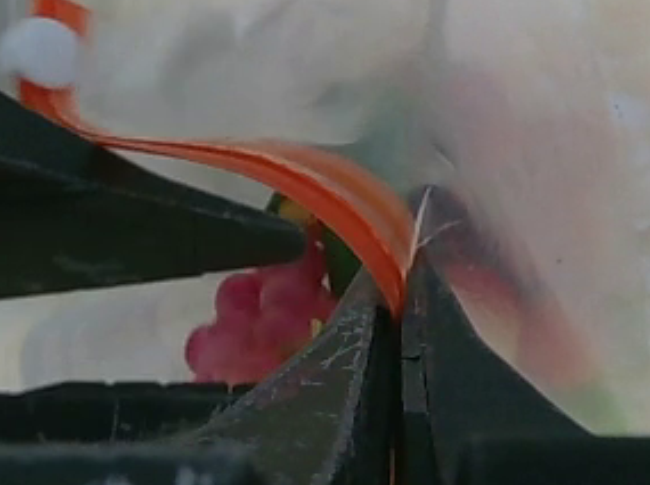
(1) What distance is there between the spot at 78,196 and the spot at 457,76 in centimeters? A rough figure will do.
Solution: 25 cm.
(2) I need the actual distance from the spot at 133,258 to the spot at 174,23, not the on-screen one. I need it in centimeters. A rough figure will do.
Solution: 23 cm.
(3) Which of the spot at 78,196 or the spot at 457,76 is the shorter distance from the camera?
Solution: The spot at 78,196.
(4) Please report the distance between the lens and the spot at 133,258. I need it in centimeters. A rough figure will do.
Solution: 19 cm.
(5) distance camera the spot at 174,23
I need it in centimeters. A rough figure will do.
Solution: 40 cm.
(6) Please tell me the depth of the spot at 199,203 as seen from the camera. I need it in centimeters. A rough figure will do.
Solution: 18 cm.
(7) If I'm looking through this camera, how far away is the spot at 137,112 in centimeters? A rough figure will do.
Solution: 40 cm.
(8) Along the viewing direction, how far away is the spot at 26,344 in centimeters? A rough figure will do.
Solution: 39 cm.
